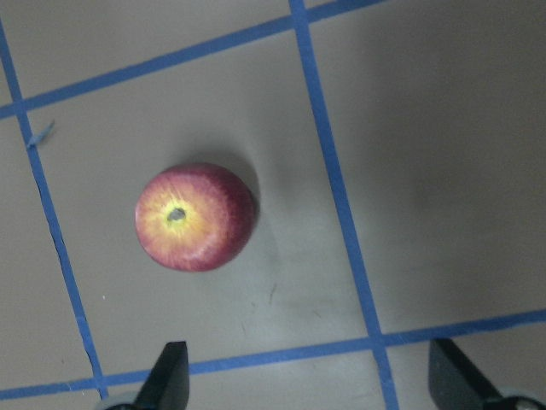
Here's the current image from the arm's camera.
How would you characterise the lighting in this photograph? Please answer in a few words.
Dim and somewhat uneven.
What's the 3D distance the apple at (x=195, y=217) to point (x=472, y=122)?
Just about 19.7 cm.
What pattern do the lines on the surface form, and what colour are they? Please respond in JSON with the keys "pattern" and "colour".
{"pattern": "grid", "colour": "blue"}
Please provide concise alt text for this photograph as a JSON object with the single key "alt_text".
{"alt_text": "A round, apple-like fruit resting on a flat, marked surface, with dark gripper tips visible at the bottom edge."}
